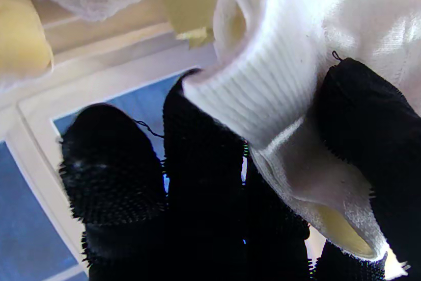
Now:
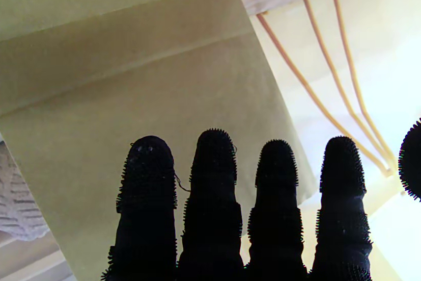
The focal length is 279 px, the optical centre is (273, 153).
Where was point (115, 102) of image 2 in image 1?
out of view
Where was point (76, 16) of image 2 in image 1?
out of view
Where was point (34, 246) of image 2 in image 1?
[97, 28]
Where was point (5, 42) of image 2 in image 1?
out of view
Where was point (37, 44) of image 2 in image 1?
out of view
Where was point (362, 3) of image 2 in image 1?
out of view
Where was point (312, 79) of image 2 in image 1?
out of view
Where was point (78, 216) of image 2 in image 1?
out of view
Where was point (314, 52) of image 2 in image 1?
out of view
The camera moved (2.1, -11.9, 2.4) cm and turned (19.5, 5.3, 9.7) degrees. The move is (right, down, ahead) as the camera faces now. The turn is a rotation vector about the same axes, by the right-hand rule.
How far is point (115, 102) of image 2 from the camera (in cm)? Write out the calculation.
In image 1: out of view, so can't triangulate
Estimated depth ~ 21.2 cm
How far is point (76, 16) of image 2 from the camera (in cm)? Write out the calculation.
In image 1: out of view, so can't triangulate
Estimated depth ~ 21.1 cm
